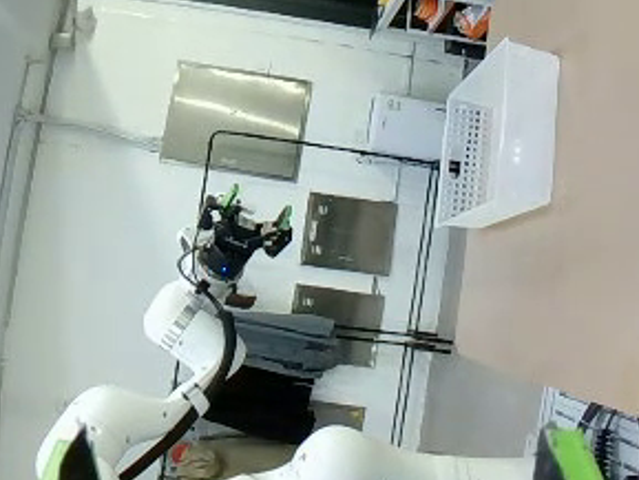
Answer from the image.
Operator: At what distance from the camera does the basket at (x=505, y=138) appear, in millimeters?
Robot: ~931 millimeters.
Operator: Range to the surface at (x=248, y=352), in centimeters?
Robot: ~400 centimeters.
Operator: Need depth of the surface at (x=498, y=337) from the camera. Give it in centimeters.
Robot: ~106 centimeters.
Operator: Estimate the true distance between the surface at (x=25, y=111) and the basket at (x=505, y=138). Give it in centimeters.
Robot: ~343 centimeters.
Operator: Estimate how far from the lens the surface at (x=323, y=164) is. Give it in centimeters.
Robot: ~424 centimeters.
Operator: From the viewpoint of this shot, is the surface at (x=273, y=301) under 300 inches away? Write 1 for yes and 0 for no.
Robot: 1
